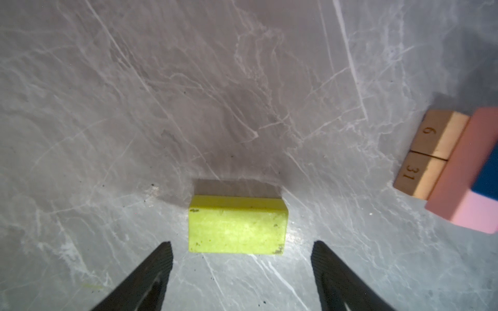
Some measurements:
**Compute the x-y correction (gripper frame, no approach) needed to point the gripper at the lime-green bar at column 237, row 226. Give it in millimeters.**
left by 3, then up by 3

**How far away along the pointing direction is the lime-green bar at column 237, row 226 from the gripper fingertips in millimeters?**
14

